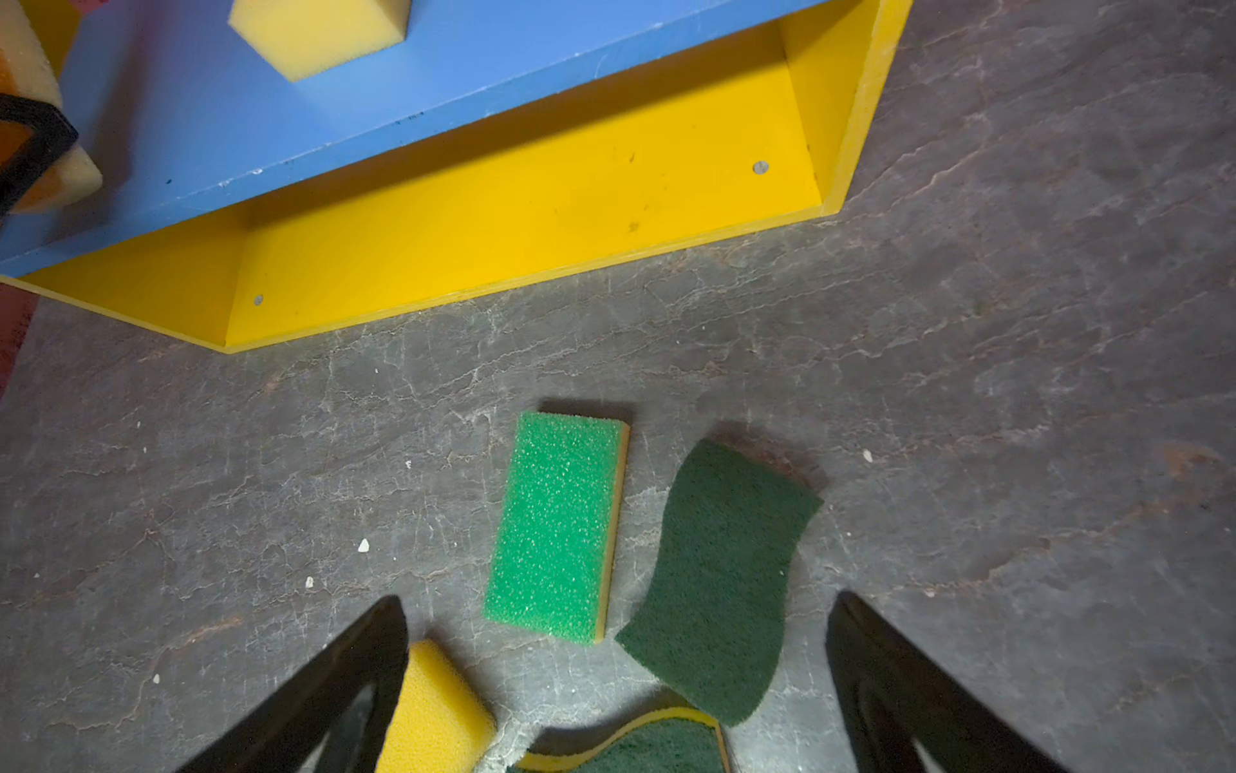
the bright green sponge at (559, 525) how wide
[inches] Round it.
About 3 in

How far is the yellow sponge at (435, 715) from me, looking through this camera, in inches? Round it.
About 9 in

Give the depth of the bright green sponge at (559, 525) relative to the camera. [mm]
About 248 mm

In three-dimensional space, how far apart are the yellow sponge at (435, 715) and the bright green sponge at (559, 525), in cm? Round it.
About 11 cm

